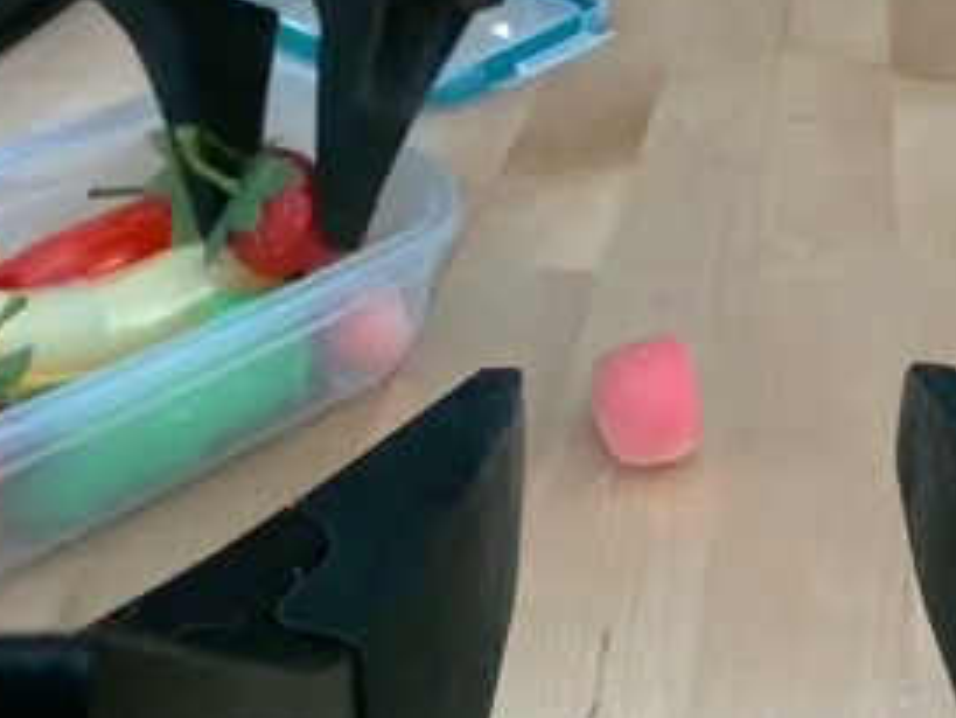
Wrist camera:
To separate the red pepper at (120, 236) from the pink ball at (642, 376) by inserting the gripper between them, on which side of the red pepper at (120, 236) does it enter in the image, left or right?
right
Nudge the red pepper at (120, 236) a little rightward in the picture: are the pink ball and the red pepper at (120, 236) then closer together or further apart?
closer together
